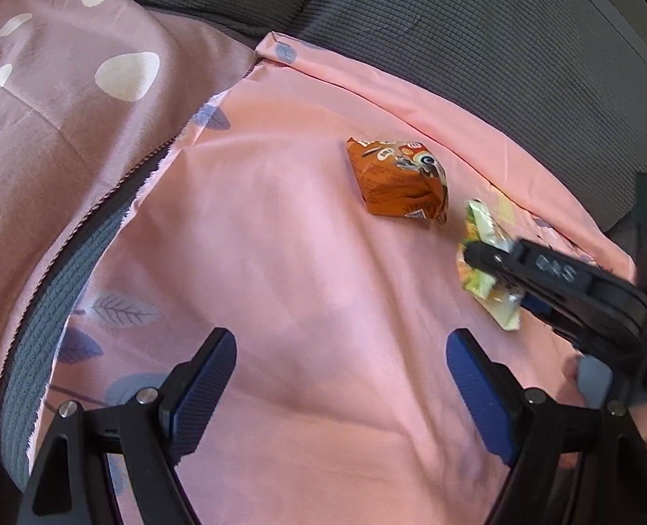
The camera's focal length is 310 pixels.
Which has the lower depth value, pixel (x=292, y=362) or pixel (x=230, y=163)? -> Pixel (x=292, y=362)
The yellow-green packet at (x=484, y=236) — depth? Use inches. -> Approximately 7.2 inches
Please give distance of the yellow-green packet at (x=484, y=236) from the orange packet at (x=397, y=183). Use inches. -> Approximately 2.6 inches
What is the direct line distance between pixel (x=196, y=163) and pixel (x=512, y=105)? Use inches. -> Approximately 13.8 inches
